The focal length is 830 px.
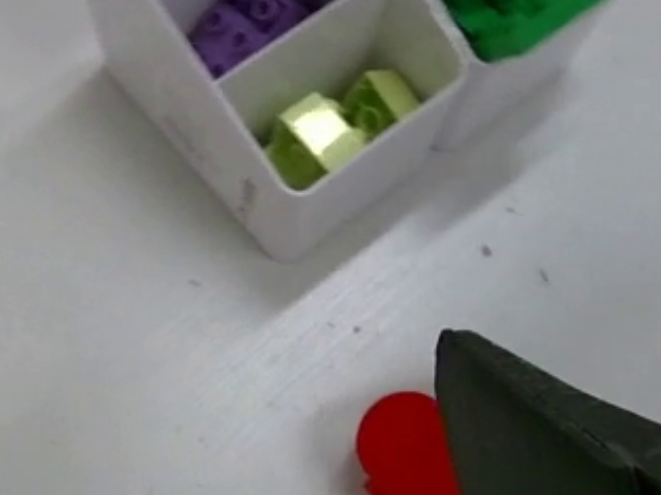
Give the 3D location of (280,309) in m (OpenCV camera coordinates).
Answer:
(-0.023, 0.027, 0.362)

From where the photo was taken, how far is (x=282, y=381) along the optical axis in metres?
0.35

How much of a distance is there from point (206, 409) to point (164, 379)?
2.2 cm

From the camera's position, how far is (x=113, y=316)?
0.35 metres

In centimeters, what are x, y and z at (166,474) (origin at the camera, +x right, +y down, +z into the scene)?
(-6.6, 9.2, 32.7)

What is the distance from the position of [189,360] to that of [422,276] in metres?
0.11

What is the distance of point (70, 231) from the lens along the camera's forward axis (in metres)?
0.36

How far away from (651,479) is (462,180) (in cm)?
31.9

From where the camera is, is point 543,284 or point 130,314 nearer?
point 130,314

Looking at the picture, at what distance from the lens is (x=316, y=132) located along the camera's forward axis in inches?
12.65

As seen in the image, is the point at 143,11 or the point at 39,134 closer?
the point at 143,11

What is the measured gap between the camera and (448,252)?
1.253ft

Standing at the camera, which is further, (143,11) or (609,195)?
(609,195)

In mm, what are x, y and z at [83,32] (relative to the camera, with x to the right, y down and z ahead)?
(-125, -109, 408)

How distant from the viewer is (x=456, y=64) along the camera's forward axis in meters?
0.34

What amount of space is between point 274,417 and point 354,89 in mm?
145

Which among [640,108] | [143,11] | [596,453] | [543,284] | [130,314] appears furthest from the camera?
[640,108]

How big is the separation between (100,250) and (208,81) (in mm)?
109

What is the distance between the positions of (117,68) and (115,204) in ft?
0.21

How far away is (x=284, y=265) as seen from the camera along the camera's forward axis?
1.215ft

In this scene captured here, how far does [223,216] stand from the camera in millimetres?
376

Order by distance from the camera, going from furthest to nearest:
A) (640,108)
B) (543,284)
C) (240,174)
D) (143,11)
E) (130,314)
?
1. (640,108)
2. (543,284)
3. (130,314)
4. (240,174)
5. (143,11)

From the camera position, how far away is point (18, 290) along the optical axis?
13.79 inches
